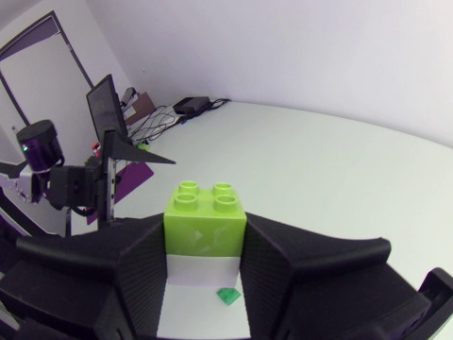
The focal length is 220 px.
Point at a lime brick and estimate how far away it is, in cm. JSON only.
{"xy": [206, 216], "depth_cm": 8.2}
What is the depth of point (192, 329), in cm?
30.3
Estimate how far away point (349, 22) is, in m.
0.376
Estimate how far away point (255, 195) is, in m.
0.517
